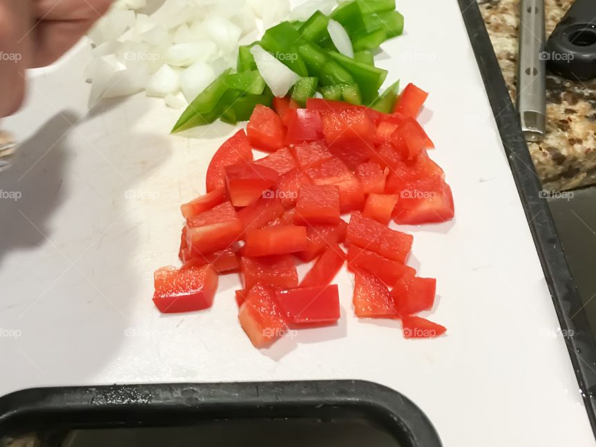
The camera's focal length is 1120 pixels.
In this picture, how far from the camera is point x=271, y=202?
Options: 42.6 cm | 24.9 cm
42.6 cm
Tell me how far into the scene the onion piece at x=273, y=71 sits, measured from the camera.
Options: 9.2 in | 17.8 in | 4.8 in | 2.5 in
17.8 in
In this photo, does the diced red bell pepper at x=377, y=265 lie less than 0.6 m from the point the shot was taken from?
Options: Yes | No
Yes
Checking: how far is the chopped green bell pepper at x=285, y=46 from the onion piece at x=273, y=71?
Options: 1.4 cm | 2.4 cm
1.4 cm
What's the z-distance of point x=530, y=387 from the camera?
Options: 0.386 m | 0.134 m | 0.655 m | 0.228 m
0.386 m
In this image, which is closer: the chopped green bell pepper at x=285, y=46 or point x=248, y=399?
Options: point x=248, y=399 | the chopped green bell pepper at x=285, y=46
point x=248, y=399
